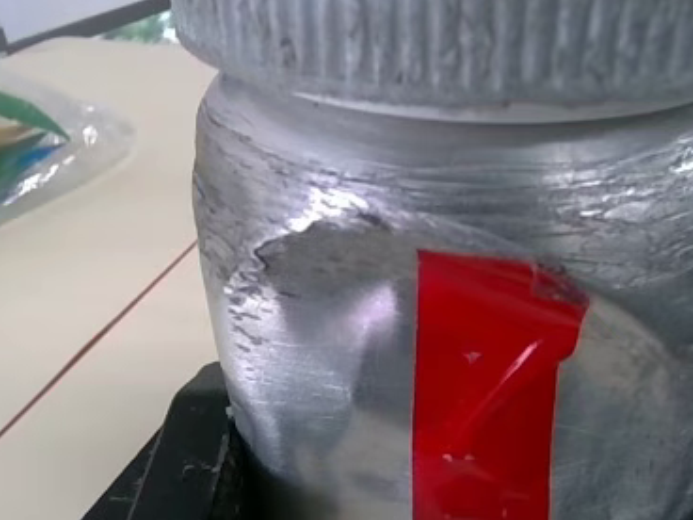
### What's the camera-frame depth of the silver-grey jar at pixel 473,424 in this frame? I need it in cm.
5.7 centimetres

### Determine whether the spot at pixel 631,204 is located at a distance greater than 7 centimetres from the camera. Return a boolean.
false

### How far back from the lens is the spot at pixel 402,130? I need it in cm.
5.3 centimetres

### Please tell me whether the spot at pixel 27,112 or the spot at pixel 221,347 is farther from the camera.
the spot at pixel 27,112

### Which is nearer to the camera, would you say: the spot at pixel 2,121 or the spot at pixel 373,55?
the spot at pixel 373,55

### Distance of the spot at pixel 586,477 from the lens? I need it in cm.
5.7 centimetres

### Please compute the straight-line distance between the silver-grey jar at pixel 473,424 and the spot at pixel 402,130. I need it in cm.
2.3 centimetres

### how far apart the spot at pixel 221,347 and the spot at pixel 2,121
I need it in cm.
38.2 centimetres

